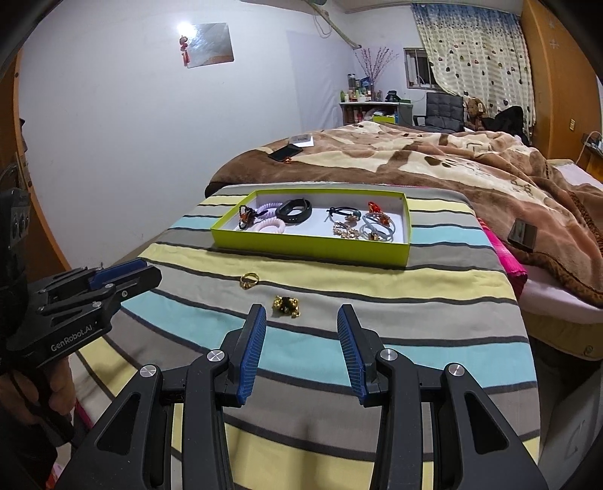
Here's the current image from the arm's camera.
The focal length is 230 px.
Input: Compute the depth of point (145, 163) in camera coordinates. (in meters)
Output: Around 1.177m.
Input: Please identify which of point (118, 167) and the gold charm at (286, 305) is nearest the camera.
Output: The gold charm at (286, 305) sits closer.
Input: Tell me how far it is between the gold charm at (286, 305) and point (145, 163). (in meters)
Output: Around 1.512m, point to point.
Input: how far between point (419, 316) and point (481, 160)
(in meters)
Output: About 1.009m apart.
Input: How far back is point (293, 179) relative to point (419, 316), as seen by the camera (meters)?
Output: My estimate is 0.544m.
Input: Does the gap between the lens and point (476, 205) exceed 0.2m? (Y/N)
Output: Y
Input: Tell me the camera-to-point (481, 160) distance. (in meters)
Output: It's roughly 0.743m from the lens.
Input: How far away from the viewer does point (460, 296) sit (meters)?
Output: Roughly 0.200m from the viewpoint.
